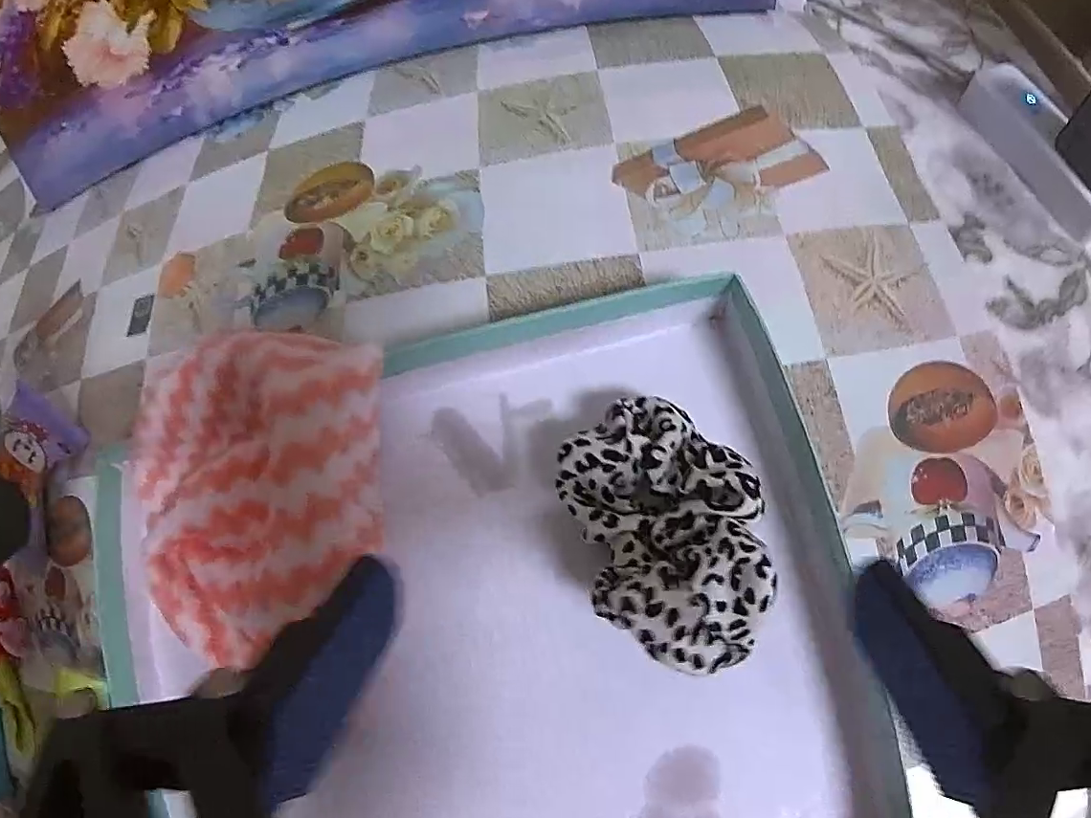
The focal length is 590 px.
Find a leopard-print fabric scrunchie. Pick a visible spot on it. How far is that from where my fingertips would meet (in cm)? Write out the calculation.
Where the fingertips would meet: at (623, 554), depth ~ 12.9 cm
Leopard-print fabric scrunchie: at (674, 502), depth ~ 18.1 cm
Forward = object depth - fingertip depth = 18.1 - 12.9 = 5.2 cm
Right of the fingertips ~ 1.6 cm
Down from the fingertips ~ -0.2 cm
Distance = sqrt(forward**2 + right**2 + down**2) = sqrt(5.2**2 + 1.6**2 + (-0.2)**2) = 5.4 cm
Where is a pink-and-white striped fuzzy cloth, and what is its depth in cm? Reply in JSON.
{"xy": [254, 459], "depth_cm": 18.4}
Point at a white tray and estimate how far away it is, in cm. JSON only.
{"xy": [477, 817], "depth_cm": 16.6}
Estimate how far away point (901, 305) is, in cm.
23.4
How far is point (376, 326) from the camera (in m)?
0.238
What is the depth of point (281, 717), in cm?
6.2
